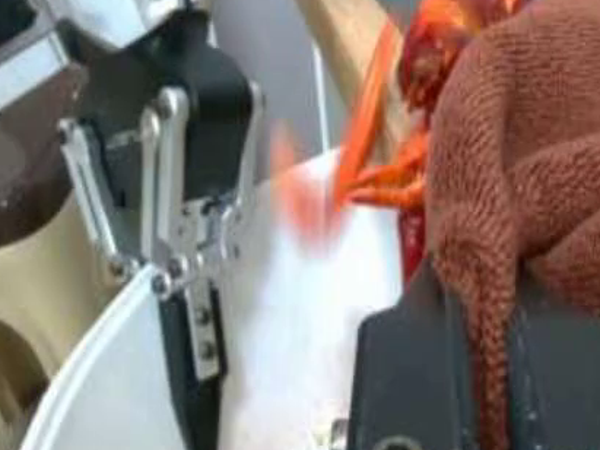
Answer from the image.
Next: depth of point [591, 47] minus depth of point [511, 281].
0.028 m.
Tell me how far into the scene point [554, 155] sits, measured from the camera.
0.121 m.
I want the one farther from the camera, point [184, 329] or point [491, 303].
Point [184, 329].
